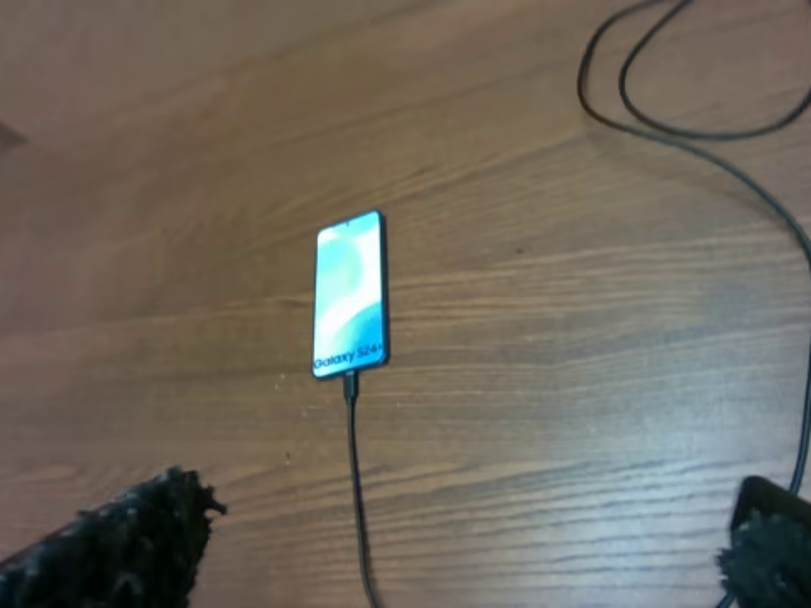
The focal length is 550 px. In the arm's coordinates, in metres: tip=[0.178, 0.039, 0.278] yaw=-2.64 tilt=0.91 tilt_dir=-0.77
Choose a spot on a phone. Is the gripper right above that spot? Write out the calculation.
Phone: at (352, 277)
Spot straight below the gripper: (637, 539)
Gap right in the image ≈ -0.231 m
Gap up in the image ≈ 0.224 m
Image right, in the arm's axes = (cos(yaw), sin(yaw)) = (cos(-2.64), sin(-2.64)) = (-0.877, -0.481)
Image up, in the arm's axes = (-sin(yaw), cos(yaw)) = (0.481, -0.877)
Move = gap right × image right + gap up × image up = -0.231 × (-0.877, -0.481) + 0.224 × (0.481, -0.877) = (0.310, -0.085) m
New position = tip + move = (0.178, 0.039) + (0.310, -0.085) = (0.488, -0.046) m
Length of the move = √(0.310² + (-0.085)²) = 0.321 m
Lined up (within 0.02 m)? 0.321 ≥ 0.02, so no
